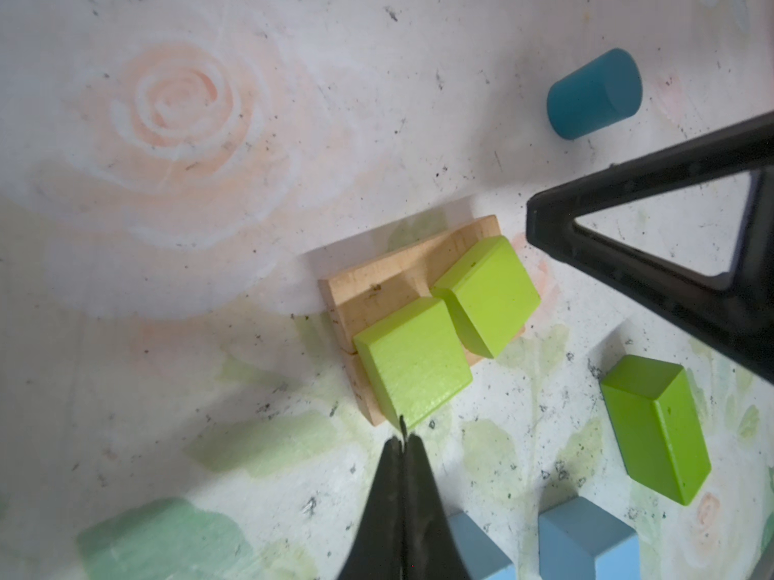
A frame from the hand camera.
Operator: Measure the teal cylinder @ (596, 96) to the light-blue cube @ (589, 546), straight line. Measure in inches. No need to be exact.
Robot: 7
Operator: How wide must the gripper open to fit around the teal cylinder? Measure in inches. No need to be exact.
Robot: 1
